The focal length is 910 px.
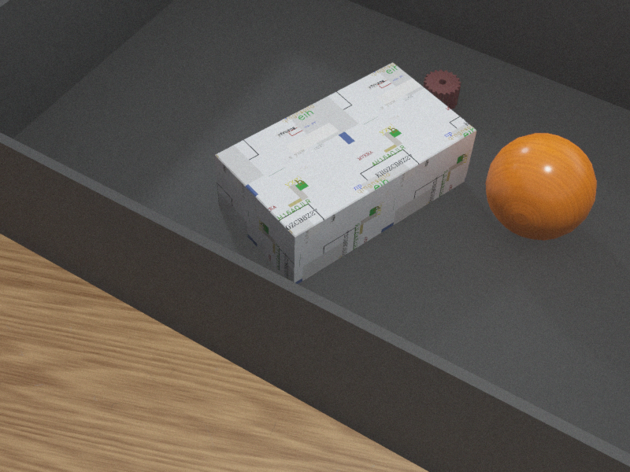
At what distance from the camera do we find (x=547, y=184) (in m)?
0.65

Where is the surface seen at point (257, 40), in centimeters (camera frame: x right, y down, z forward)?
(-5.4, -18.1, 84.5)

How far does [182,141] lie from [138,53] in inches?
4.77

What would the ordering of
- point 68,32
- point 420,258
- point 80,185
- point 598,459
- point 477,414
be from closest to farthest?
point 598,459
point 477,414
point 80,185
point 420,258
point 68,32

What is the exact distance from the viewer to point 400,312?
25.94 inches

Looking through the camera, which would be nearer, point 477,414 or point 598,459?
point 598,459

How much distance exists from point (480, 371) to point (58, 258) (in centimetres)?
31.5

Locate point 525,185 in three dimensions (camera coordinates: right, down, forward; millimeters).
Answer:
(150, -36, 651)

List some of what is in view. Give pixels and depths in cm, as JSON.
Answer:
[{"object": "gear", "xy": [443, 86], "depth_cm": 77.9}, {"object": "box", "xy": [342, 170], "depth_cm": 66.4}]

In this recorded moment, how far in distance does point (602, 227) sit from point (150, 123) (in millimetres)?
379

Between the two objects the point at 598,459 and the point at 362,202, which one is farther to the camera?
the point at 362,202

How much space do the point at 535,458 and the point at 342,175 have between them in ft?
0.82

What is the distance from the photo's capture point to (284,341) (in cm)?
56.9

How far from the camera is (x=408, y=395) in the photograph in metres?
0.53

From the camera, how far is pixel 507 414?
490 mm

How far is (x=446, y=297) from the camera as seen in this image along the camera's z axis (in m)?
0.67

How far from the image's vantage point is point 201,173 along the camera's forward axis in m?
0.74

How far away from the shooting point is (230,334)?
60.4cm
